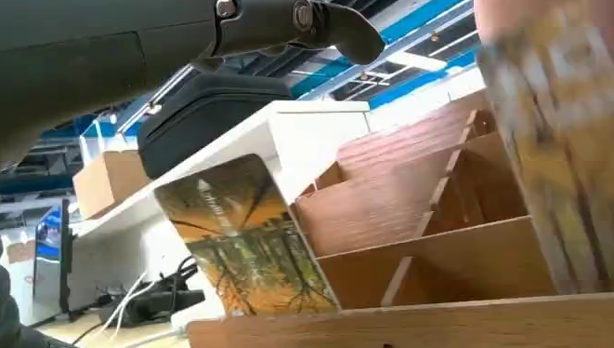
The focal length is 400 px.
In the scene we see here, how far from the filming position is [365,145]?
266mm

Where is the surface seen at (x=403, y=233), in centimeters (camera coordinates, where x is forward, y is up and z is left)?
(19.9, -2.9, -4.7)

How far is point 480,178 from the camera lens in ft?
0.597

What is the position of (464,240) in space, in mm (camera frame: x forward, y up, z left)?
(120, -20, -46)

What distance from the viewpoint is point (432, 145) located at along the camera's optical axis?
238 millimetres

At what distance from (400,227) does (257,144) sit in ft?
1.255

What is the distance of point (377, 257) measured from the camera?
0.136 metres

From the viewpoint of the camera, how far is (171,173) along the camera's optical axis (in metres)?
0.651

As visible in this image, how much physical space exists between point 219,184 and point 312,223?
4.74 inches

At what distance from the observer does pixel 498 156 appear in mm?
177

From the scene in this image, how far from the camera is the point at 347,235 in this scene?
21.7 cm

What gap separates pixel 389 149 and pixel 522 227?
0.147 m

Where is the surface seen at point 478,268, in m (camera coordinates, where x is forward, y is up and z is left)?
(0.121, -0.028, -0.051)

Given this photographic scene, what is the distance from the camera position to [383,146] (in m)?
0.259

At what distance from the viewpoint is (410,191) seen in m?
0.199

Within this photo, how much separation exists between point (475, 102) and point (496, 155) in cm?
5.7

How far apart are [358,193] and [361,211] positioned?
1.0 centimetres
